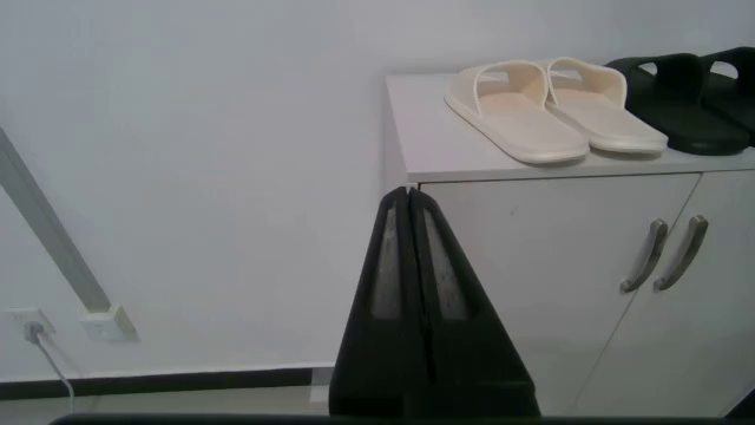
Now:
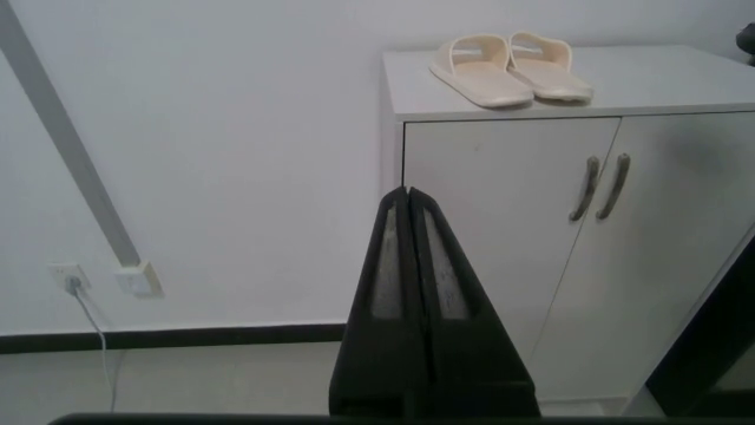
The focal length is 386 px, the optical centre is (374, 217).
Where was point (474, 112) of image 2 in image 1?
[511, 170]
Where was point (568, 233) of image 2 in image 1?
[617, 305]
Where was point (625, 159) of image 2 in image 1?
[702, 222]
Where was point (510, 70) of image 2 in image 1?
[549, 107]
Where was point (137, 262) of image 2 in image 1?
[106, 307]
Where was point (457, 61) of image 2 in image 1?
[481, 95]
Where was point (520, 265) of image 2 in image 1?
[556, 339]
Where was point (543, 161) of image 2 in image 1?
[595, 226]
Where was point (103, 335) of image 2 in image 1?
[68, 382]
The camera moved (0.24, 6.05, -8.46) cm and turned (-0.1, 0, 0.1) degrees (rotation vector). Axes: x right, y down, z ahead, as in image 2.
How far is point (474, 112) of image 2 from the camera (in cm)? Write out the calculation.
Match in image 1: (511, 170)
Lens distortion: small
With the camera's turn undone = (511, 170) rotated by (0.1, 0, -0.1) degrees = (511, 169)
Shift in y = 169 - 112 = 57 px
Pixels from centre = 169 - 217 = -48 px
Depth = (focal length * move down - pixels from centre * move ahead) / shift = (386 * 6.05 - (-48) * (-8.46)) / 57 = (2335.3 - 406.08) / 57 = 1929.22 / 57 = 33.8 cm
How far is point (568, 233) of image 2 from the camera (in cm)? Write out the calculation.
Match in image 1: (617, 305)
Lens distortion: small
With the camera's turn undone = (617, 305) rotated by (0.1, 0, -0.1) degrees = (617, 304)
Shift in y = 304 - 233 = 71 px
Pixels from centre = 304 - 217 = 87 px
Depth = (focal length * move down - pixels from centre * move ahead) / shift = (386 * 6.05 - 87 * (-8.46)) / 71 = (2335.3 - (-736.02)) / 71 = 3071.32 / 71 = 43.3 cm
